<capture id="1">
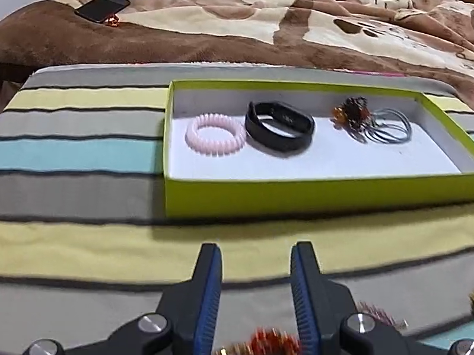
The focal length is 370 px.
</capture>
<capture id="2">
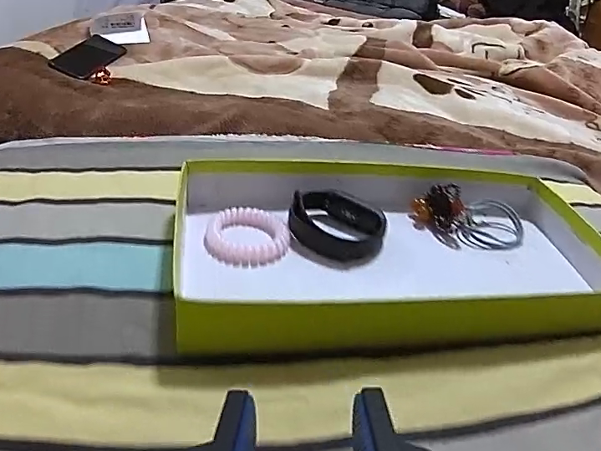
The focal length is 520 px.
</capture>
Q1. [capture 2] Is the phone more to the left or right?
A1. Left.

